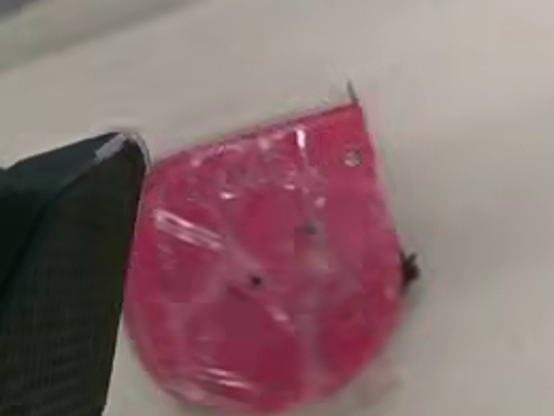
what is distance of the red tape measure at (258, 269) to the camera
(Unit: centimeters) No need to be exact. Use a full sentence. Along the camera's viewing axis, the red tape measure at (258, 269) is 17 cm out.
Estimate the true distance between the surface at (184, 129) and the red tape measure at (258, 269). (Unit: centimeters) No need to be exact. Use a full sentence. The real-world distance between the surface at (184, 129) and the red tape measure at (258, 269) is approximately 4 cm.
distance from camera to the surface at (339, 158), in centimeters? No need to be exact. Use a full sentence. The distance from the camera to the surface at (339, 158) is 17 cm.
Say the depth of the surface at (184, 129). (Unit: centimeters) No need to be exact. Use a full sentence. In camera coordinates, the surface at (184, 129) has a depth of 19 cm.
